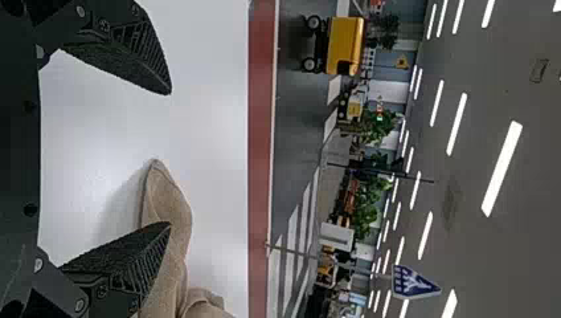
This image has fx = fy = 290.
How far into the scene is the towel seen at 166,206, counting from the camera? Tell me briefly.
0.34 m, roughly.
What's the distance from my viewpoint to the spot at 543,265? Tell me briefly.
Maybe 2.53 m.
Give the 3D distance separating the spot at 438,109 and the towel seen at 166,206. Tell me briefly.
Around 8.50 m, point to point.
